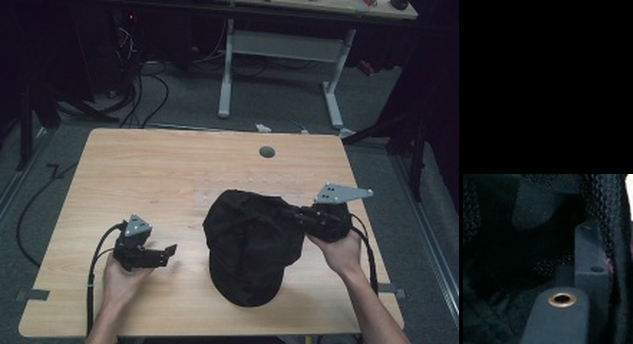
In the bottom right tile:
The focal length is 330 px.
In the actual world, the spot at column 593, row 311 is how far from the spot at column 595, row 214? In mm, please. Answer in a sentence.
The distance separating the spot at column 593, row 311 and the spot at column 595, row 214 is roughly 34 mm.
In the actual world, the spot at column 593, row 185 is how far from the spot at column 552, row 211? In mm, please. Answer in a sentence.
The distance separating the spot at column 593, row 185 and the spot at column 552, row 211 is roughly 27 mm.
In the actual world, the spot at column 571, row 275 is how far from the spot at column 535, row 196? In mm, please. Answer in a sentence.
The distance separating the spot at column 571, row 275 and the spot at column 535, row 196 is roughly 37 mm.
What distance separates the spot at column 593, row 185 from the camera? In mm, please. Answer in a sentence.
The z-distance from the camera to the spot at column 593, row 185 is 98 mm.
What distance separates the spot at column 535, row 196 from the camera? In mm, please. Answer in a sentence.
From the lens, the spot at column 535, row 196 is about 117 mm away.
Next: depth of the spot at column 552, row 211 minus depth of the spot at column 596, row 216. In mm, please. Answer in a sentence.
How much farther the spot at column 552, row 211 is than the spot at column 596, row 216 from the camera: 20 mm.
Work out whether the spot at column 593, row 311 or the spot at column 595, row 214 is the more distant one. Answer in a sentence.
For the spot at column 593, row 311 versus the spot at column 595, row 214, the deeper object is the spot at column 595, row 214.
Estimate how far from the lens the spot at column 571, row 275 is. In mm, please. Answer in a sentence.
Along the camera's viewing axis, the spot at column 571, row 275 is 94 mm out.
